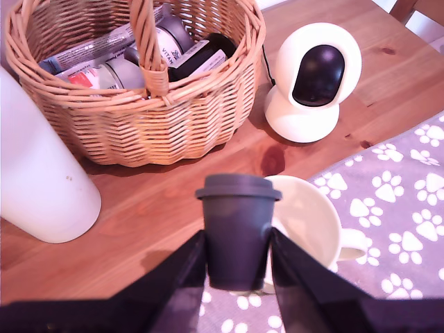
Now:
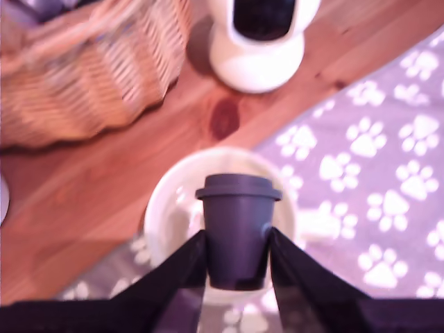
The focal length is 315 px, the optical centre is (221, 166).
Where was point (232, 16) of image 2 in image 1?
[293, 86]
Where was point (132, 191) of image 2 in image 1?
[197, 210]
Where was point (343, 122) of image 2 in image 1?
[369, 173]
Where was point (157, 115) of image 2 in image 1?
[220, 153]
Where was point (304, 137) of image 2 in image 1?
[337, 181]
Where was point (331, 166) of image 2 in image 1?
[359, 206]
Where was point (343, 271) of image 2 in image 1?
[369, 292]
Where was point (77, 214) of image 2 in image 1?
[153, 223]
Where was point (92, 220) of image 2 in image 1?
[165, 230]
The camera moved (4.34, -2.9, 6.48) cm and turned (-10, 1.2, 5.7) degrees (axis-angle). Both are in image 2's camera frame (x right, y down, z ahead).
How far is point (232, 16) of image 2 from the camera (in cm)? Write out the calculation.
Match in image 1: (293, 86)
Lens distortion: small
With the camera's turn undone = (293, 86) rotated by (10, -1.2, -5.7) degrees = (279, 18)
Disparity in x = 279 - 232 = 47 px
Pixels from centre = 279 - 221 = 58 px
Depth = (focal length * move right - pixels from centre * move ahead) / disparity = (315 * 4.34 - 58 * 6.48) / 47 = (1367.1 - 375.84) / 47 = 991.26 / 47 = 21.1 cm
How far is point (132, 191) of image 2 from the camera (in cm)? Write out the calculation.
Match in image 1: (197, 210)
Lens distortion: small
With the camera's turn undone = (197, 210) rotated by (10, -1.2, -5.7) degrees = (192, 157)
Disparity in x = 192 - 132 = 60 px
Pixels from centre = 192 - 221 = -29 px
Depth = (focal length * move right - pixels from centre * move ahead) / disparity = (315 * 4.34 - (-29) * 6.48) / 60 = (1367.1 - (-187.92)) / 60 = 1555.02 / 60 = 25.9 cm
